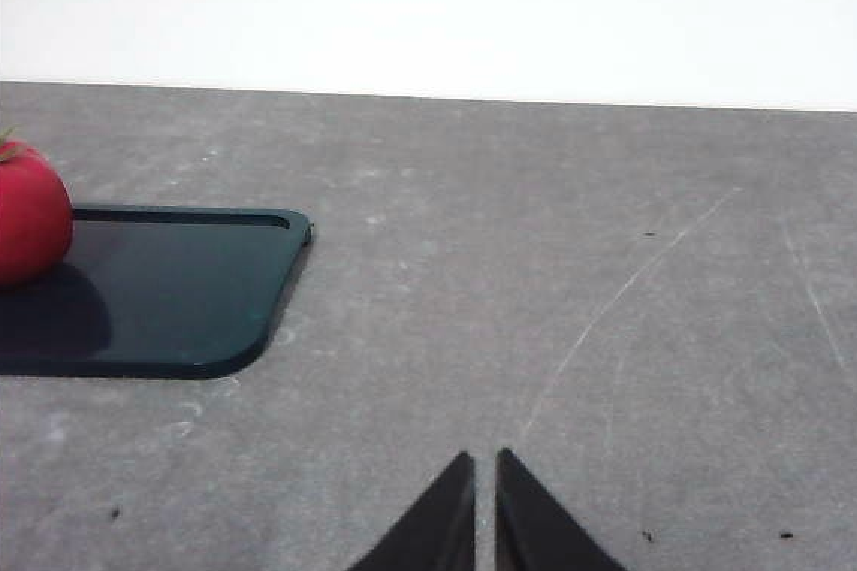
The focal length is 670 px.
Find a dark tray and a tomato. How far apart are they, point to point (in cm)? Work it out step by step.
Dark tray: pixel (162, 292), depth ≈ 36.0 cm
Tomato: pixel (32, 227), depth ≈ 33.4 cm
Difference in the image plane ≈ 6.1 cm
Depth difference = 36.0 - 33.4 = 2.6 cm
Straight-line distance = √(difference in the image plane² + depth difference²) = √(6.1² + 2.6²) = 6.6 cm
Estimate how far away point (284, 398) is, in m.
0.30
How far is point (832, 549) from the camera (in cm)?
24.8
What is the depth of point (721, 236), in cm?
45.2
